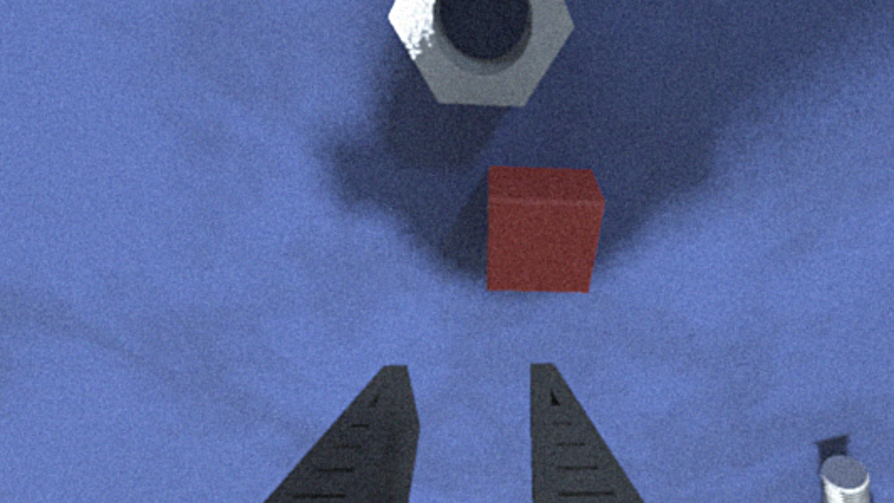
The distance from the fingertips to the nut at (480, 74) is 6.7cm.
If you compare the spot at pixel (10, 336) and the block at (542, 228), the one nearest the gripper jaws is the block at (542, 228).
